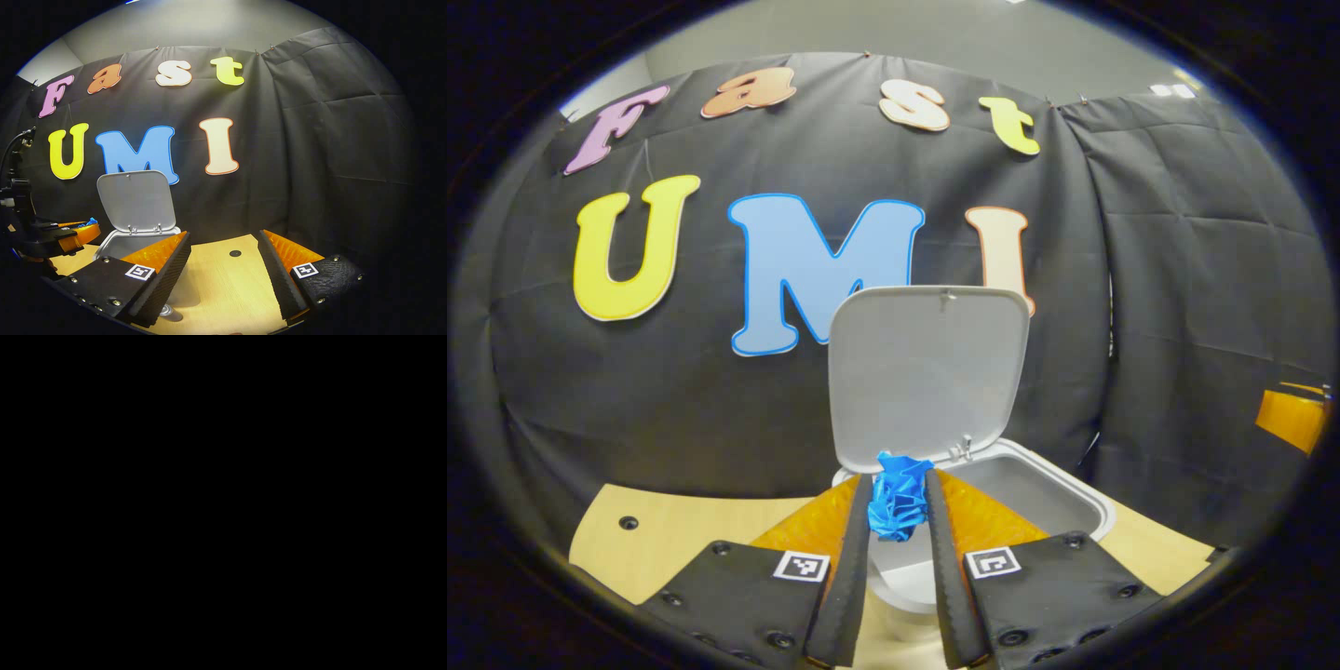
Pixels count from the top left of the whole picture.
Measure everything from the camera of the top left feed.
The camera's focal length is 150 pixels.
the surface at (304,102) depth - 63.6 centimetres
3D distance between the surface at (300,113) and the surface at (194,274) - 99.2 centimetres
excess range of the surface at (228,143) relative to the surface at (194,274) - 26.8 centimetres
the surface at (188,111) range from camera - 63.3 centimetres
the surface at (152,73) z distance from camera - 55.4 centimetres
